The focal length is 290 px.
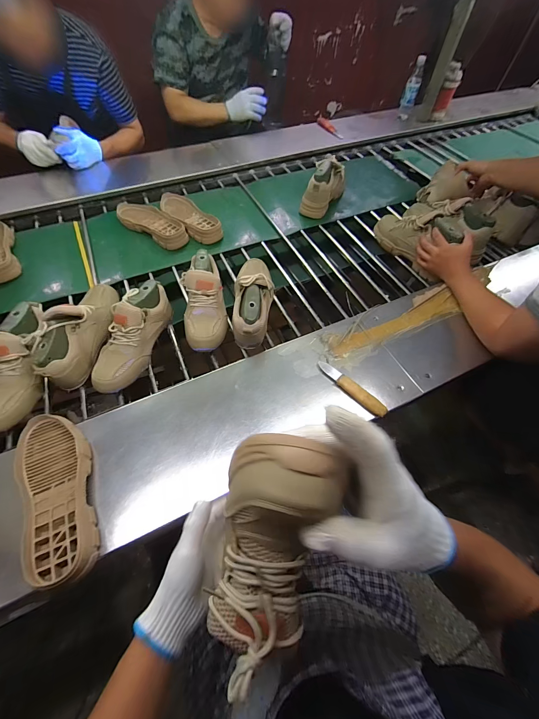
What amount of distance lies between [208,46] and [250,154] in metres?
0.389

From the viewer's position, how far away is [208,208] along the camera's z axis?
39.50 inches

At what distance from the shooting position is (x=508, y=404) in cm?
67.3

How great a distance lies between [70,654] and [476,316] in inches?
57.53

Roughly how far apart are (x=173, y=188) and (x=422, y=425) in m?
1.322

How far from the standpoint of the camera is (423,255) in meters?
0.792

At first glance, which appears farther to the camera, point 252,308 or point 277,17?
point 277,17

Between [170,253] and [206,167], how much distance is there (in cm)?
50.7

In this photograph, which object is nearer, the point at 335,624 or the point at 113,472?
the point at 335,624

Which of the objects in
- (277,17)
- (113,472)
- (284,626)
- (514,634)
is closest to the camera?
(284,626)

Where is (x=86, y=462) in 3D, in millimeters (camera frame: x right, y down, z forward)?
(-309, 174, 494)

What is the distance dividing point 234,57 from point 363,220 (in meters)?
0.962

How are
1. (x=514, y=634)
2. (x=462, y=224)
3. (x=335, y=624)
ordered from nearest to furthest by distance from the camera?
1. (x=514, y=634)
2. (x=335, y=624)
3. (x=462, y=224)

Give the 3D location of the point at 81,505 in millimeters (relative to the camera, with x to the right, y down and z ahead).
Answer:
(-287, 222, 446)

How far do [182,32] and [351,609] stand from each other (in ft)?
5.903

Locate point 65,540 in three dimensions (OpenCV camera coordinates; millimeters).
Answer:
(-296, 264, 426)

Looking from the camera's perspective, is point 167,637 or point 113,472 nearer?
point 167,637

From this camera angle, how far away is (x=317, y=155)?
1215mm

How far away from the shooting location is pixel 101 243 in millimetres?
889

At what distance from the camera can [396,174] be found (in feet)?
3.903

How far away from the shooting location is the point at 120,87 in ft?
3.515

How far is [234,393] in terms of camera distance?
0.589m

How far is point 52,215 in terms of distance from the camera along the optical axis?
944 millimetres
